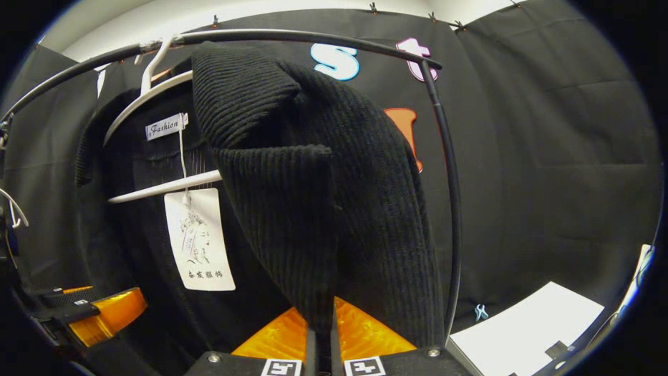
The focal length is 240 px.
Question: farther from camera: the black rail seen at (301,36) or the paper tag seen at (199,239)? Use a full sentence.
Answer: For the black rail seen at (301,36) versus the paper tag seen at (199,239), the deeper object is the black rail.

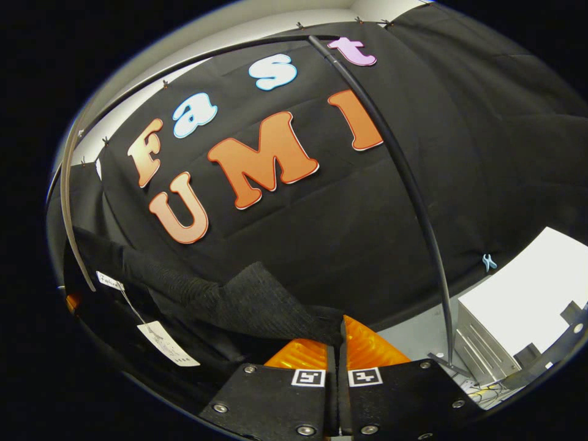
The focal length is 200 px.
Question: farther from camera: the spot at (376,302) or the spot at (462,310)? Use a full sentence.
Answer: For the spot at (376,302) versus the spot at (462,310), the deeper object is the spot at (376,302).

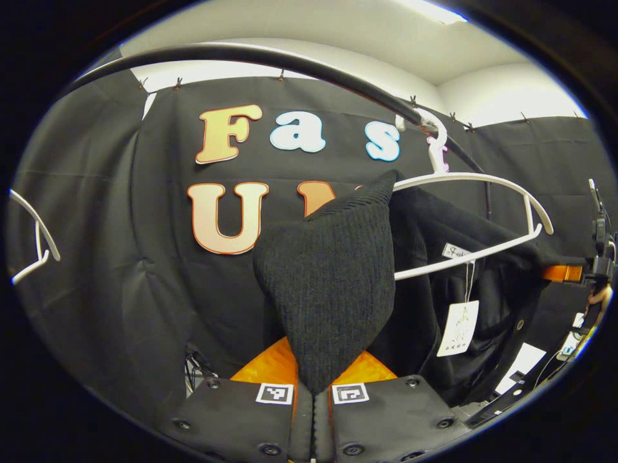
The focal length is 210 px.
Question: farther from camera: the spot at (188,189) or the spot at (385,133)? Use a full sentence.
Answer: For the spot at (188,189) versus the spot at (385,133), the deeper object is the spot at (385,133).

